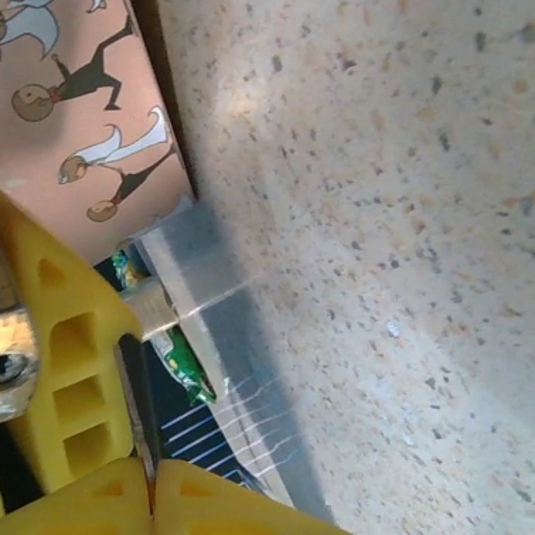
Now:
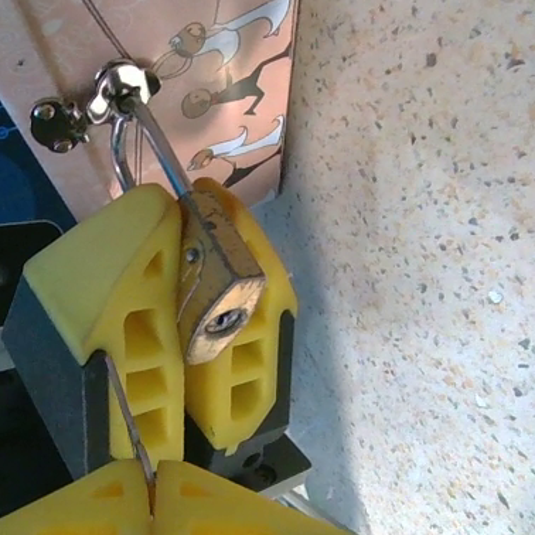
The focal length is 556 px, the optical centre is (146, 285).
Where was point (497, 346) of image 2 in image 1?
[407, 382]
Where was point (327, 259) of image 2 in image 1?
[250, 279]
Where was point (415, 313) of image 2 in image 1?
[331, 340]
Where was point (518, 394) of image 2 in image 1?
[438, 436]
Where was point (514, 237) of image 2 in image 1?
[394, 264]
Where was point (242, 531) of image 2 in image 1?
on the gripper
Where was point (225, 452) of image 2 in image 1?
out of view
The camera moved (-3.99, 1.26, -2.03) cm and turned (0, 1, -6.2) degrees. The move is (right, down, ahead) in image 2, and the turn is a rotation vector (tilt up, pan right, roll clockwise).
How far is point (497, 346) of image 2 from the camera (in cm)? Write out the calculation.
Same point in image 1: (407, 382)
Lens distortion: small
Corrected for the turn = (407, 382) rotated by (0, -1, 6.2) degrees = (383, 408)
Parallax in x = 383 - 497 = -114 px
Pixels from centre = 383 - 146 = 237 px
Depth = (focal length * move right - pixels from centre * move ahead) / parallax = (556 * (-3.99) - 237 * (-2.03)) / (-114) = (-2218.44 - (-481.11)) / (-114) = -1737.33 / (-114) = 15.2 cm
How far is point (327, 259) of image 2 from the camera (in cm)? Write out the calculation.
Same point in image 1: (250, 279)
Lens distortion: small
Corrected for the turn = (250, 279) rotated by (0, -1, 6.2) degrees = (240, 290)
Parallax in x = 240 - 327 = -87 px
Pixels from centre = 240 - 146 = 94 px
Depth = (focal length * move right - pixels from centre * move ahead) / parallax = (556 * (-3.99) - 94 * (-2.03)) / (-87) = (-2218.44 - (-190.82)) / (-87) = -2027.62 / (-87) = 23.3 cm
